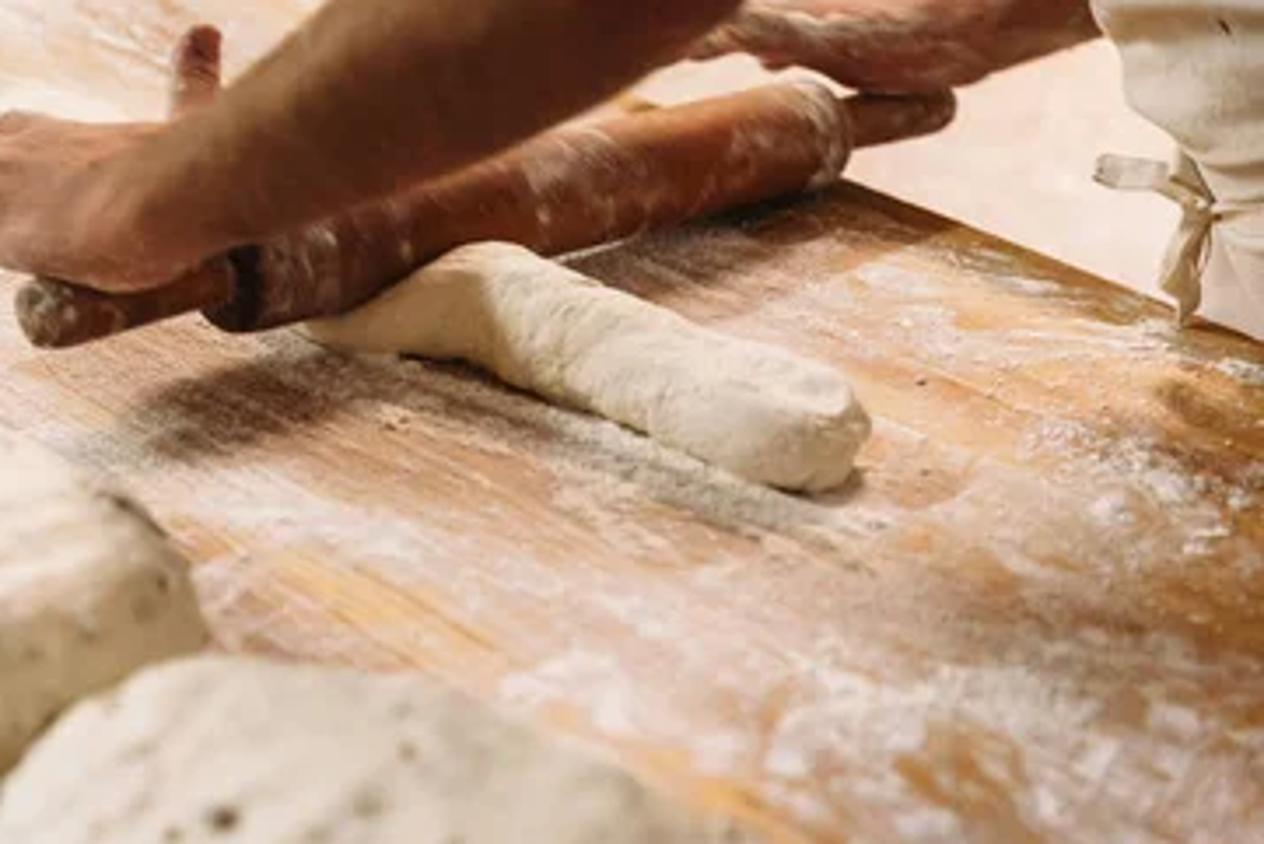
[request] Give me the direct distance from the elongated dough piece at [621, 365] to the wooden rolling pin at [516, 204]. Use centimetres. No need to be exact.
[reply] 12 cm
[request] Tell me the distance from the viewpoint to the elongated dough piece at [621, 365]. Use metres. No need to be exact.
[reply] 1.38 m
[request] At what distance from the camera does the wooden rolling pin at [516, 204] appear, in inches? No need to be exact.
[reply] 58 in
